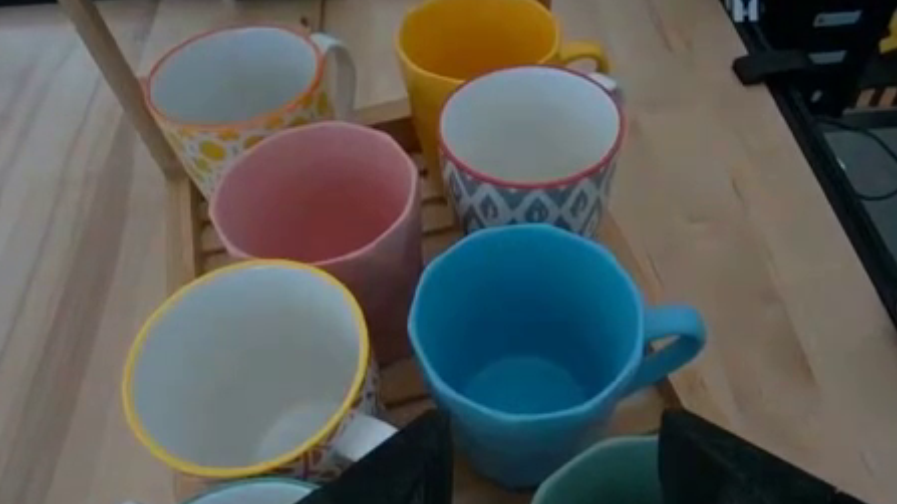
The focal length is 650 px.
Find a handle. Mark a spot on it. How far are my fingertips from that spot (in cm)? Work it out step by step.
Where the fingertips would meet: at (568, 445), depth ≈ 11.0 cm
Handle: at (340, 95), depth ≈ 35.4 cm
Ahead = object depth - fingertip depth = 35.4 - 11.0 = 24.4 cm
Right of the fingertips ≈ -10.2 cm
Down from the fingertips ≈ -14.8 cm
Distance = √(ahead² + right² + down²) = √(24.4² + (-10.2)² + (-14.8)²) = 30.3 cm
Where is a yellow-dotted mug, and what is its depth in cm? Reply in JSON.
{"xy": [237, 83], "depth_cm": 33.9}
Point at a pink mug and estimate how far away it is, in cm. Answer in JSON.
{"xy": [314, 203], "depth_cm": 33.1}
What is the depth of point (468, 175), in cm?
27.8
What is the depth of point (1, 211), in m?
0.423
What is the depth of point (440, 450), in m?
0.090
